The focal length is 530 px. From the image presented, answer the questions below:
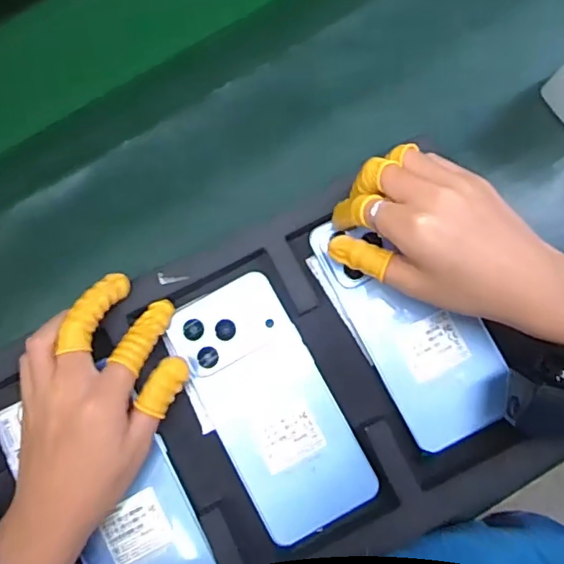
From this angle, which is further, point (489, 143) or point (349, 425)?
point (489, 143)

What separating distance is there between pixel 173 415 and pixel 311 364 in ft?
0.323

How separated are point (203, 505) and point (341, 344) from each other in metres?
0.136

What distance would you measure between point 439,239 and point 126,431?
0.676 feet

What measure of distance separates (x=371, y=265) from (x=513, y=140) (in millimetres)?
170

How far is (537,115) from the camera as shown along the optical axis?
38.3 centimetres

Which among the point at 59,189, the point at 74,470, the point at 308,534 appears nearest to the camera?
the point at 74,470

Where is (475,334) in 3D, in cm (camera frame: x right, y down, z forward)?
(12.7, 3.4, 34.5)

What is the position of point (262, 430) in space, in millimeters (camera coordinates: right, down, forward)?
(-13, 96, 340)

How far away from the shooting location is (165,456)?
1.105 feet

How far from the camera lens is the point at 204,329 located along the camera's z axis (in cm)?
34.5

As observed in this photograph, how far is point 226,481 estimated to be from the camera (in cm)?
34.0

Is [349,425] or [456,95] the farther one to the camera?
[456,95]

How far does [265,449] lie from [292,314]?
89 mm

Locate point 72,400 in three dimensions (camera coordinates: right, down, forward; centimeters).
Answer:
(-12.0, 6.8, 30.1)

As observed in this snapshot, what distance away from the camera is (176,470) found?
0.339m

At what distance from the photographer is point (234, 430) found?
0.341 m

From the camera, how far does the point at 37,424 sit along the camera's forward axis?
0.997 ft

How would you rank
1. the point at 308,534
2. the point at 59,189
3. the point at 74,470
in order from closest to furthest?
the point at 74,470 → the point at 308,534 → the point at 59,189

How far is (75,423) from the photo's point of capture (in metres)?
0.287

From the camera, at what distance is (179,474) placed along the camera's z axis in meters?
0.339

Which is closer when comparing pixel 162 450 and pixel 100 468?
pixel 100 468
